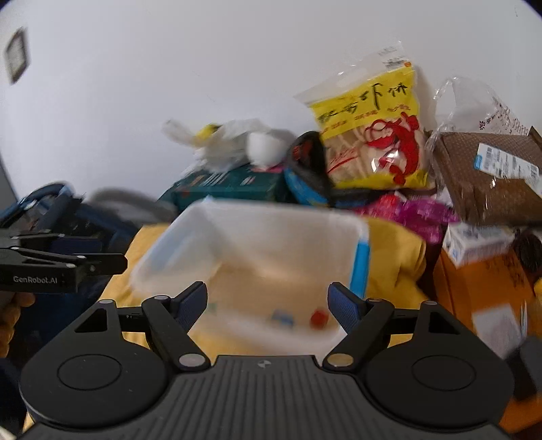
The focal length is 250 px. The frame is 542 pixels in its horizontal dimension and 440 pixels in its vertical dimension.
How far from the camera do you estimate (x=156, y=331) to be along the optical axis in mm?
67

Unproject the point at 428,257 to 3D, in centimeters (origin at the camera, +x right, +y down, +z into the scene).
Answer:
(27.6, 5.2, 37.3)

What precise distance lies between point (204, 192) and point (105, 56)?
1.993 ft

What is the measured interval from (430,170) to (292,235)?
27.4 centimetres

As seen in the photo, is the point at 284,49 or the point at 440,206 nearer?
the point at 440,206

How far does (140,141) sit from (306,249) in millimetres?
699

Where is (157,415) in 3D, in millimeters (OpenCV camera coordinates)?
(-22, 37, 36)

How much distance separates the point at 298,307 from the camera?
14.54 inches

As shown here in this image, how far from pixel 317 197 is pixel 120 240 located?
2.270 ft

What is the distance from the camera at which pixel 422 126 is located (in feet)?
1.23

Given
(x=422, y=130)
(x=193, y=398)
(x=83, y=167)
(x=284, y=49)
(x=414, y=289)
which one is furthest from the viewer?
(x=83, y=167)

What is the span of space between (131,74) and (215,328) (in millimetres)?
754

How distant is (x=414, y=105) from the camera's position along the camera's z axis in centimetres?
37.0

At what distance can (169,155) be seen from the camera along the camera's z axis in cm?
75.9

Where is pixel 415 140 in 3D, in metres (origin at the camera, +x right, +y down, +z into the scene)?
(0.255, -0.152, 0.367)

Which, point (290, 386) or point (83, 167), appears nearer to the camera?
point (290, 386)

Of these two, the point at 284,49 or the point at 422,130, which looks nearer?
the point at 422,130

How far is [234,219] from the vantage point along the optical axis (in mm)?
384

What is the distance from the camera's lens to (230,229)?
1.312 ft

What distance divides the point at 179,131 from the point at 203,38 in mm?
295

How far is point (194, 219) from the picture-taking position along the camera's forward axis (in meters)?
0.39

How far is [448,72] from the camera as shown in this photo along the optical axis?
367 mm

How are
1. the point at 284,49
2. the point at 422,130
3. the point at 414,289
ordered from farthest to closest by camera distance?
the point at 284,49 > the point at 422,130 > the point at 414,289
